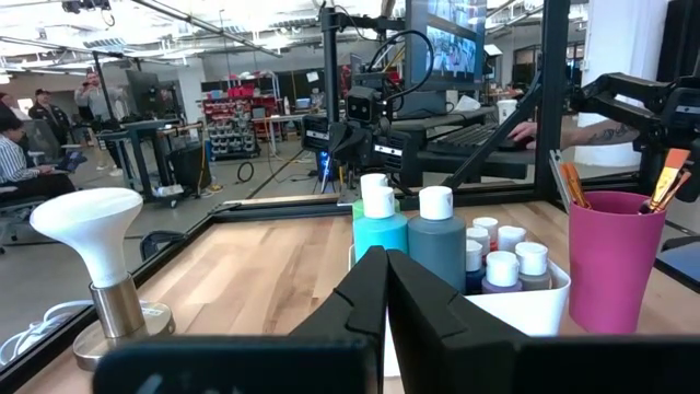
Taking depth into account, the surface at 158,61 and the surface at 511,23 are 378.5cm apart.
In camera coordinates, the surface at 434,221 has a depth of 29.2cm.
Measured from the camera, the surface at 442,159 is 73.3cm away.
